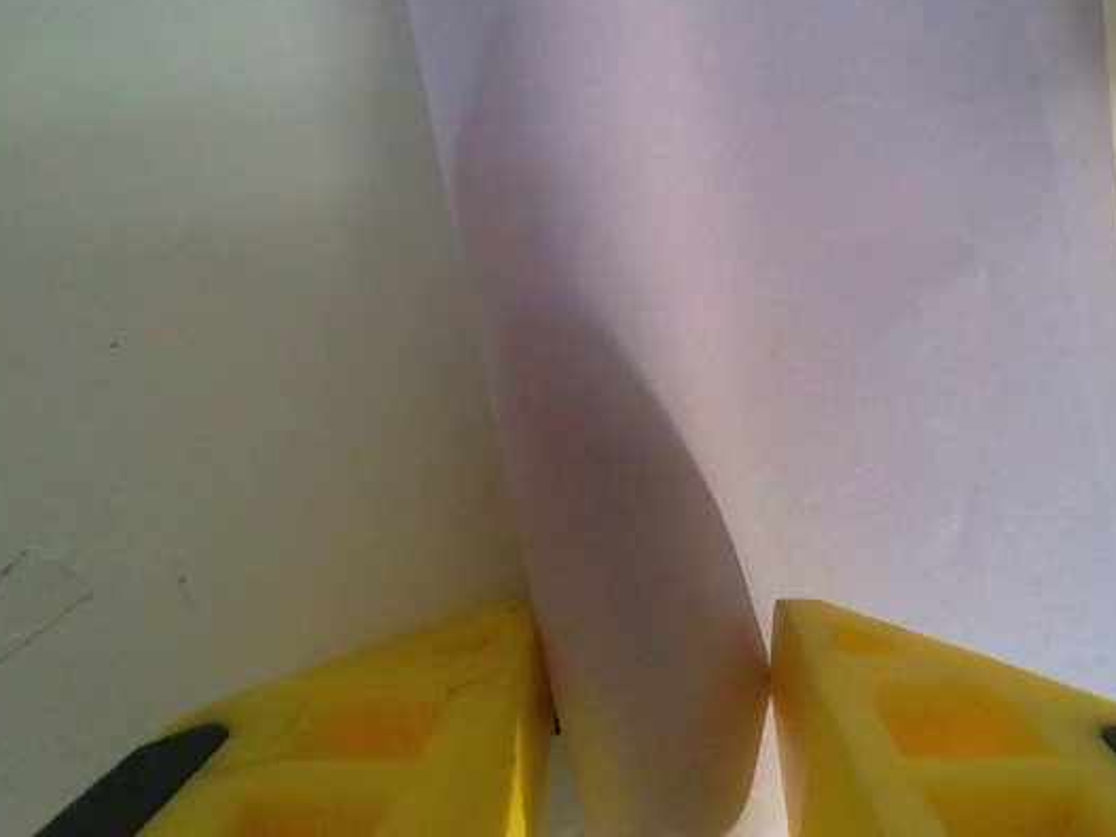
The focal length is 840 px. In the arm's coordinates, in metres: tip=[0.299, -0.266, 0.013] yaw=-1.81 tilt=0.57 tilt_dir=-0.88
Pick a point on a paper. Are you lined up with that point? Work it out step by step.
Paper: at (767, 85)
Going straight down, the gripper lands at: (661, 638)
Offset right in the picture ≈ 0.013 m
Offset up in the picture ≈ 0.063 m
Picture right, in the arm's axes = (cos(yaw), sin(yaw)) = (cos(-1.81), sin(-1.81)) = (-0.237, -0.972)
Picture up, in the arm's axes = (-sin(yaw), cos(yaw)) = (0.972, -0.237)
Move = offset right × picture right + offset up × picture up = 0.013 × (-0.237, -0.972) + 0.063 × (0.972, -0.237) = (0.058, -0.028) m
New position = tip + move = (0.299, -0.266) + (0.058, -0.028) = (0.357, -0.294) m
Length of the move = √(0.058² + (-0.028)²) = 0.064 m
Lined up (within 0.02 m)? 0.064 ≥ 0.02, so no
